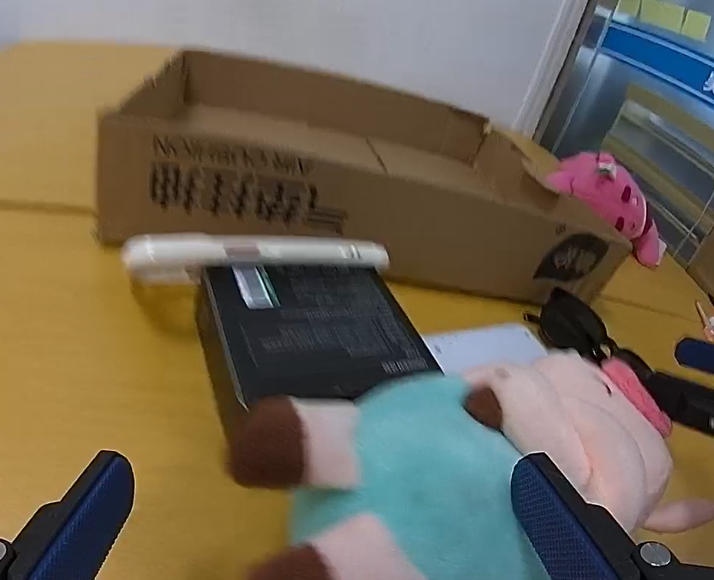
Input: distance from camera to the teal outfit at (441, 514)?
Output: ~101 mm
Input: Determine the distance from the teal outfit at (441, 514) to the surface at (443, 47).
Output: ~1131 mm
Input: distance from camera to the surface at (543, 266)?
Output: ~358 mm
